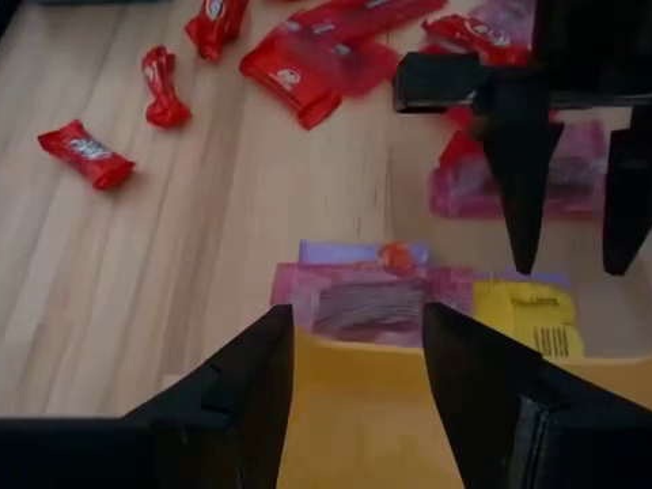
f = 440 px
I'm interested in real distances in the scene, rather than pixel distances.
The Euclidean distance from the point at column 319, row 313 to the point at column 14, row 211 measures 25.8 centimeters.
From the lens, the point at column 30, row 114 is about 37.7 centimeters away.
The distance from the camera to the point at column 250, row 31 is 38.5 centimeters.
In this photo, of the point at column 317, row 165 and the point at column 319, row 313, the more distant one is the point at column 317, row 165.
